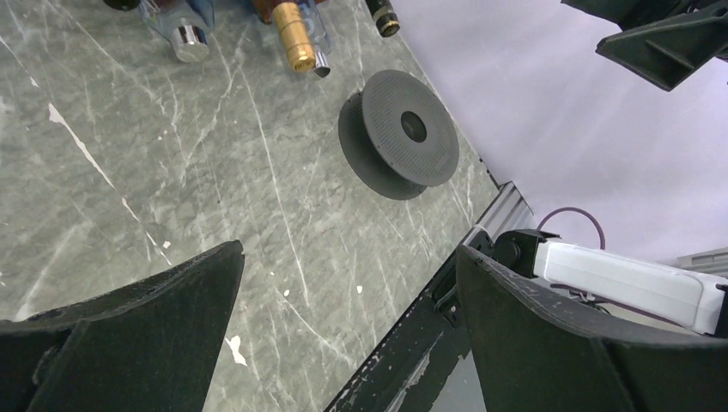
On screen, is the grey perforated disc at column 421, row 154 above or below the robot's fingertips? above
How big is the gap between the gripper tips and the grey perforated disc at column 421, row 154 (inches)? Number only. 17.2
